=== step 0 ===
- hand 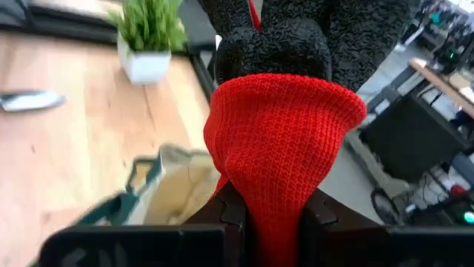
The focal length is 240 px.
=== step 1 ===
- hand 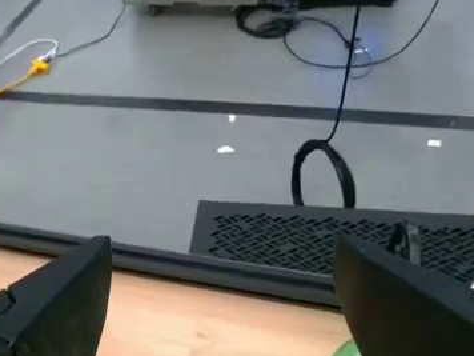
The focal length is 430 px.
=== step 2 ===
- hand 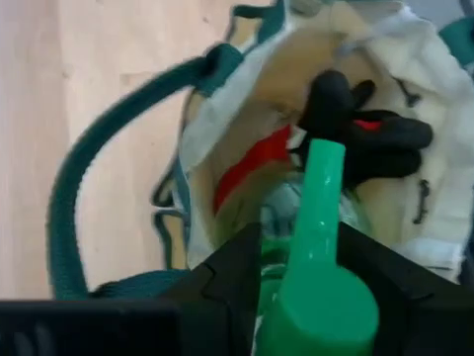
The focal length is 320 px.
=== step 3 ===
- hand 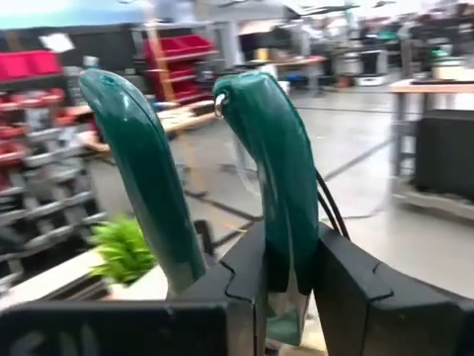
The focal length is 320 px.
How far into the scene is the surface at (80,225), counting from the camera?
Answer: 83.3 inches
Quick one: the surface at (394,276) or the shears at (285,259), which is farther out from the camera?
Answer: the shears at (285,259)
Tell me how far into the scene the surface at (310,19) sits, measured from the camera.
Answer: 212.8 inches
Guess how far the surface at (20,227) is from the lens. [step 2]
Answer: 10.2 inches
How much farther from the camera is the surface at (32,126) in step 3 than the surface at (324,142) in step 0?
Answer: 69.9 inches
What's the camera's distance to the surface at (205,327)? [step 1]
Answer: 13.2 inches
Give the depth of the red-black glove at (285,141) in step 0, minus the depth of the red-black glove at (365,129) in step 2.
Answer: -4.1 inches
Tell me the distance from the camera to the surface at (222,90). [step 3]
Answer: 2.9 inches
